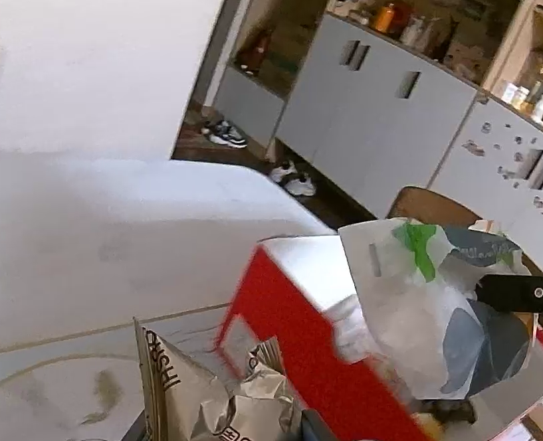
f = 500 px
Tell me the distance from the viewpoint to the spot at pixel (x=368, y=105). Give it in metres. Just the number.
2.428
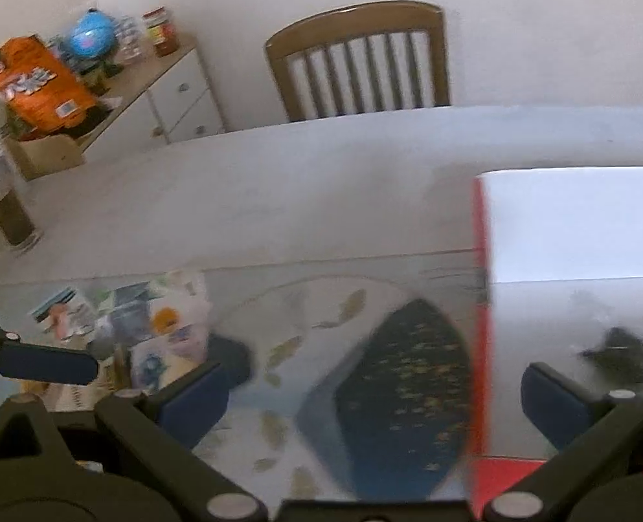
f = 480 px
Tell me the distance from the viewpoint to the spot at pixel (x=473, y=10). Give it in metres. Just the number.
1.078
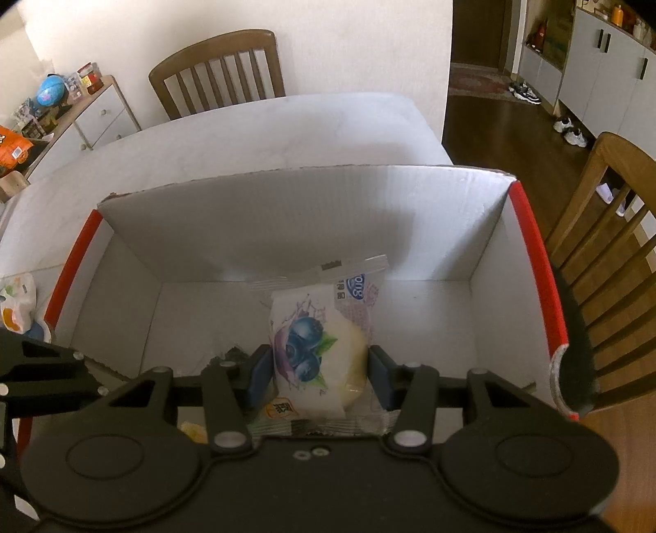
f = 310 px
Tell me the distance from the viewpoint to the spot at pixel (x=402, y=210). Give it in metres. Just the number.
0.170
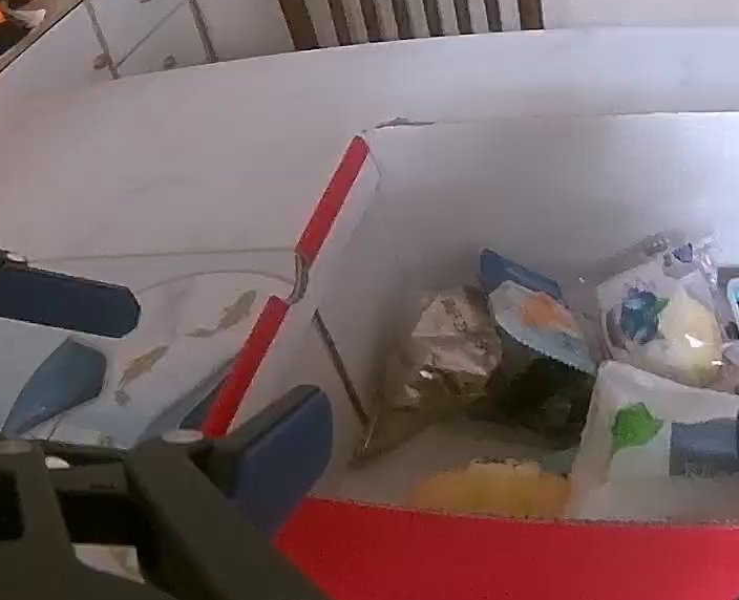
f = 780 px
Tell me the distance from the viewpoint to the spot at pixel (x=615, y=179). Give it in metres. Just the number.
0.372
